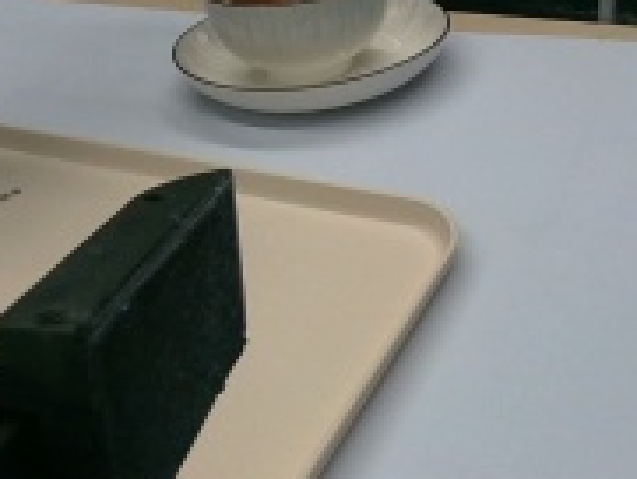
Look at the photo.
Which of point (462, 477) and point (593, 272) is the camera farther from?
It's point (593, 272).

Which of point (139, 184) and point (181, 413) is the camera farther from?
It's point (139, 184).

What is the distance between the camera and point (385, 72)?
Depth: 43.7 cm.

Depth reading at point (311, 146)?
Around 44.1 cm.

